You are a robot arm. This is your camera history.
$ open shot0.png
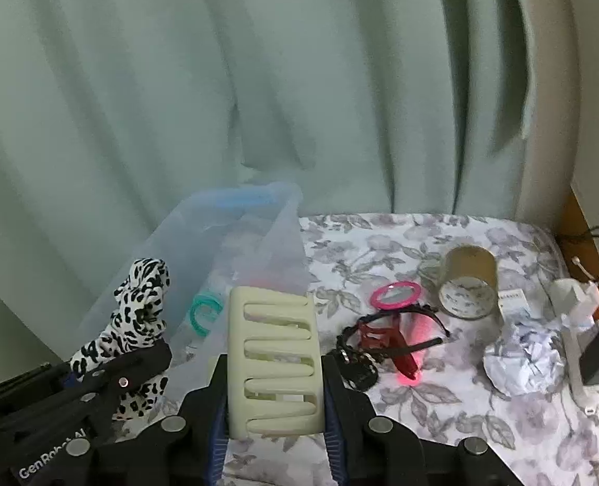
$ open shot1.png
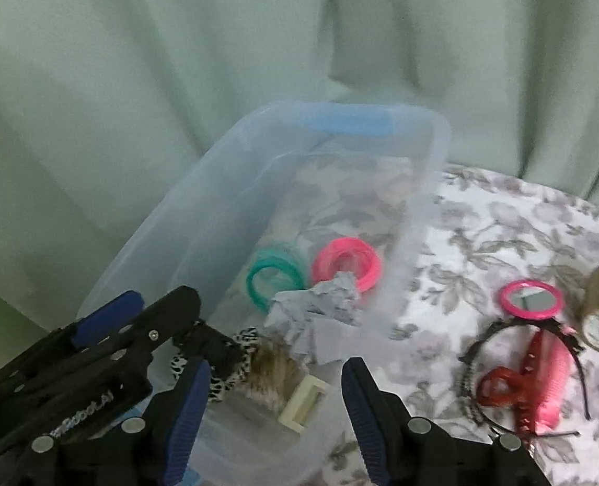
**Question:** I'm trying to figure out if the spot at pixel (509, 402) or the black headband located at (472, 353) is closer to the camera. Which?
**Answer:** the spot at pixel (509, 402)

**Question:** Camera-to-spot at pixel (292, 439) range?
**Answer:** 0.238 m

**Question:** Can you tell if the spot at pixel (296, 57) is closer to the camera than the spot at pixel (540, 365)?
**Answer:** no

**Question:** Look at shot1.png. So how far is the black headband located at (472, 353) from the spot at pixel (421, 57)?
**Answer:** 0.327 m

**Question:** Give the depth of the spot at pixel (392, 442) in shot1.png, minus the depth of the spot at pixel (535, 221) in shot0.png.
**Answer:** -0.376 m

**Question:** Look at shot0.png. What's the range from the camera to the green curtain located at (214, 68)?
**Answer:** 0.446 m

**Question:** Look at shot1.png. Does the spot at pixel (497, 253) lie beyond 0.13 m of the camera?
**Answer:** yes

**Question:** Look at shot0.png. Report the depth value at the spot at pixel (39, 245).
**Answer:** 0.387 m

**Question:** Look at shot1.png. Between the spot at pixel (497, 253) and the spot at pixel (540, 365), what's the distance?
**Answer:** 0.144 m

